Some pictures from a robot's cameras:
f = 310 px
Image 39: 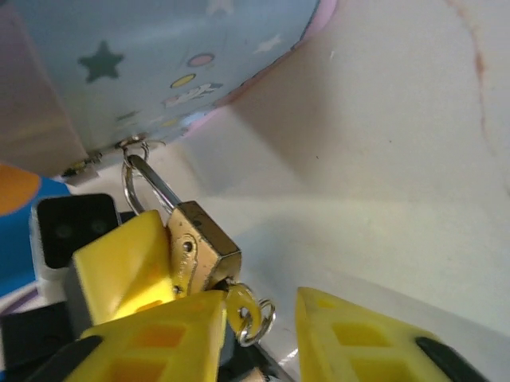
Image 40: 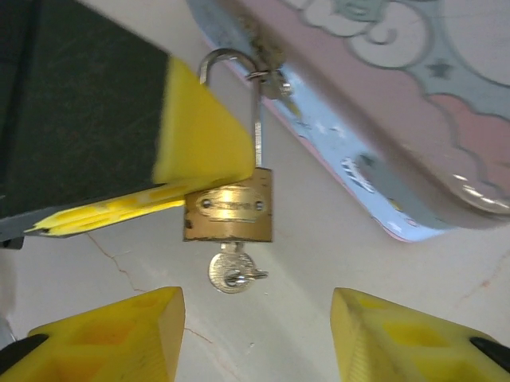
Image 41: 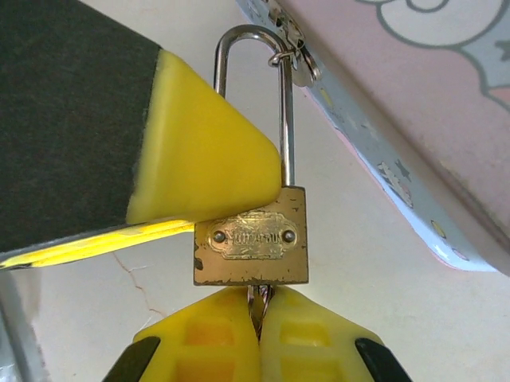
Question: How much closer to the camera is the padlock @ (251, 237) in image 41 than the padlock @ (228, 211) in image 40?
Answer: 0.022m

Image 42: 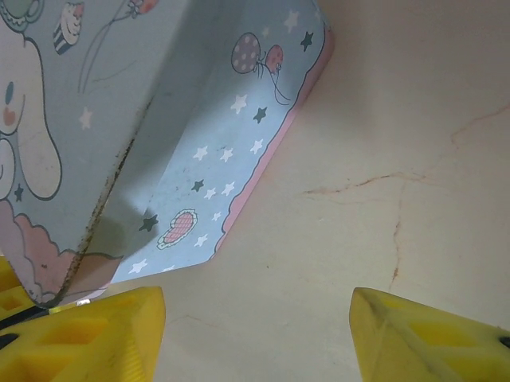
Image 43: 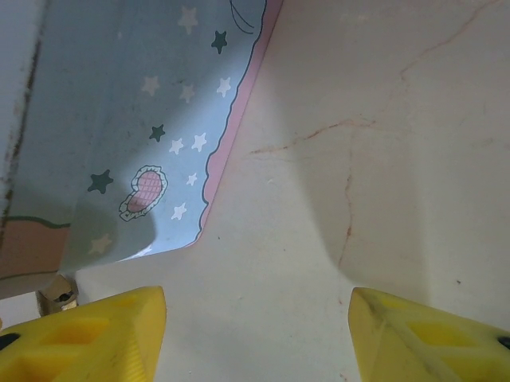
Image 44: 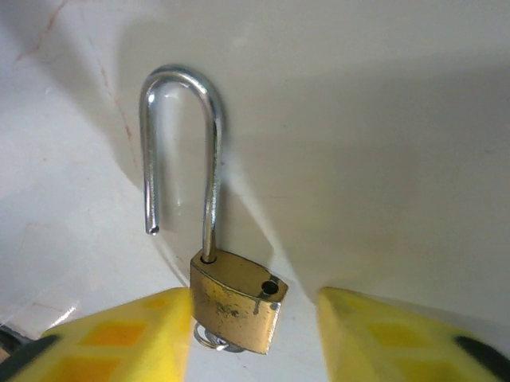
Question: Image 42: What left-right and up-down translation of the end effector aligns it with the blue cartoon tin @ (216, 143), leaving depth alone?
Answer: 0.013m to the left, 0.041m up

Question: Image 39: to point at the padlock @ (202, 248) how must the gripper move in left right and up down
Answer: 0.016m to the left, 0.018m up

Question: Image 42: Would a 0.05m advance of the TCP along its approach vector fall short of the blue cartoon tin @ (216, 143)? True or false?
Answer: false

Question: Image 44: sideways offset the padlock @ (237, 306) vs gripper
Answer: 0.006m to the left

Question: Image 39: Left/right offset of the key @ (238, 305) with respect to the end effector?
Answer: 0.006m to the left

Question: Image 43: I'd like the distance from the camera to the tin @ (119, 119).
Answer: approximately 0.076m

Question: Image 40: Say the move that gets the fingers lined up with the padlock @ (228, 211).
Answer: 0.009m to the left, 0.023m up

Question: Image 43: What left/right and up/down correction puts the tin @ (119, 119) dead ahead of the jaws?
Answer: 0.034m to the left, 0.054m up

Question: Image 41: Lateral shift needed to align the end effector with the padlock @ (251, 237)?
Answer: 0.002m to the left

